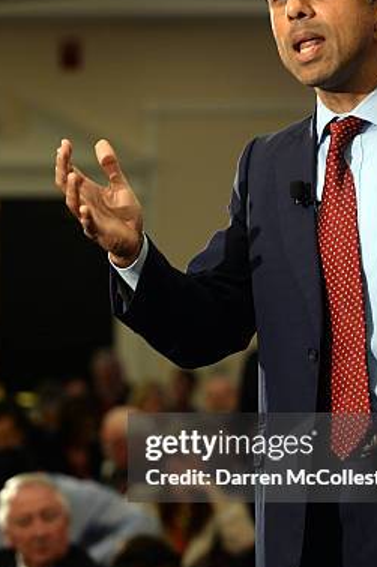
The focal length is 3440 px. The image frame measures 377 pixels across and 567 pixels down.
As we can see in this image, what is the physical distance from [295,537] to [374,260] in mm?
325

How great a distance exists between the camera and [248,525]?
41.5 ft

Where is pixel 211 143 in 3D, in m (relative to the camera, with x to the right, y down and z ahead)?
(0.18, -1.11, 27.21)

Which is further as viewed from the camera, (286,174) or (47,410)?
(47,410)

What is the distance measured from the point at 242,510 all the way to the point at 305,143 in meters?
8.84

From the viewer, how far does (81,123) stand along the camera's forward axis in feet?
89.8

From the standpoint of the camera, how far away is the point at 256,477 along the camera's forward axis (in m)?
3.96

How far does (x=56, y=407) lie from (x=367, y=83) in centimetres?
1679

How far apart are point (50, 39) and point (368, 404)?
23865 mm

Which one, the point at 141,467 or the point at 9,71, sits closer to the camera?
the point at 141,467

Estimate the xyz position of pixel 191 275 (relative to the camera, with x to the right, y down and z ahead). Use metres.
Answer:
(0.00, -0.01, 4.13)

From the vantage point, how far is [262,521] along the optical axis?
3.96 metres

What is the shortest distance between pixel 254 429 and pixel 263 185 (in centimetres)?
33

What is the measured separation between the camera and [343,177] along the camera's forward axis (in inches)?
156

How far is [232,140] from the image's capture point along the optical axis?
27178 millimetres

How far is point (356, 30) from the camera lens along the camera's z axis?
3898mm

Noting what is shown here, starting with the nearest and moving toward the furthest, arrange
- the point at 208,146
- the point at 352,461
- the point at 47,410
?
the point at 352,461
the point at 47,410
the point at 208,146

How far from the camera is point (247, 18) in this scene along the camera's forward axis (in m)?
27.2

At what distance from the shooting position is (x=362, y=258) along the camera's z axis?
3.89m

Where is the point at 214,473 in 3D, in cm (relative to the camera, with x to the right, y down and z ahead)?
(3, 22, 397)

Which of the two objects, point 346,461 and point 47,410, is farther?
point 47,410

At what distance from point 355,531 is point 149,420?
14.3 inches

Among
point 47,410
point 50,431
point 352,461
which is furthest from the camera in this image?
point 47,410
